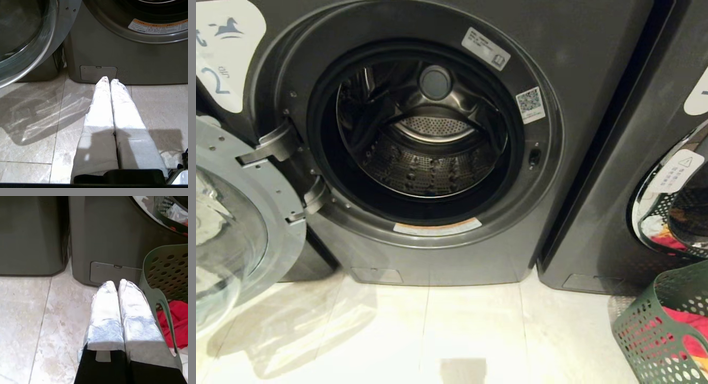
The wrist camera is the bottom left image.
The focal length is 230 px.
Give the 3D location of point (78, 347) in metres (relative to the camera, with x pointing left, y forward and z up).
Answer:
(0.049, 0.703, -0.174)

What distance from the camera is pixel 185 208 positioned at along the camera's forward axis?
0.478 metres

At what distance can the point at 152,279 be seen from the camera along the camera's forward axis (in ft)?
1.996

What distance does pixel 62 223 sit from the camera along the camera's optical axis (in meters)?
0.659

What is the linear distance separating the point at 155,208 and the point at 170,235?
0.315ft

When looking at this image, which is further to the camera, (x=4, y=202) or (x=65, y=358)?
(x=65, y=358)

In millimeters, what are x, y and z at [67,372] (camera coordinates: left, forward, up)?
(76, 660, -235)

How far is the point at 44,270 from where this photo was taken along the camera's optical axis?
2.570 ft

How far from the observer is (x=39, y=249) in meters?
0.695

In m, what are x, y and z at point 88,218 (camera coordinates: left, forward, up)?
(0.014, 0.556, 0.169)

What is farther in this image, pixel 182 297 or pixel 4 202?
pixel 182 297

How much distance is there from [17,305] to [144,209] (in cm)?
49.8

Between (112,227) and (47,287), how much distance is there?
344mm

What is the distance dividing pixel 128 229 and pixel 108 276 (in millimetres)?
205

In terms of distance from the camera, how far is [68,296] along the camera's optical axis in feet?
2.597

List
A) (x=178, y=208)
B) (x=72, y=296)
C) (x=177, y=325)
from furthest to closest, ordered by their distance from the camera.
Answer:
(x=72, y=296)
(x=177, y=325)
(x=178, y=208)

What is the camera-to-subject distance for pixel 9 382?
63.8 cm

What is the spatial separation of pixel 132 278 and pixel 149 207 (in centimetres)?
26.9

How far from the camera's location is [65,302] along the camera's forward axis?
779 millimetres

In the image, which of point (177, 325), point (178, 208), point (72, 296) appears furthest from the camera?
point (72, 296)

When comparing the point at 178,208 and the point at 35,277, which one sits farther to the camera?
the point at 35,277

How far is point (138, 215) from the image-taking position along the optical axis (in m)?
0.524

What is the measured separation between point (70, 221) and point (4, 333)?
39.1cm
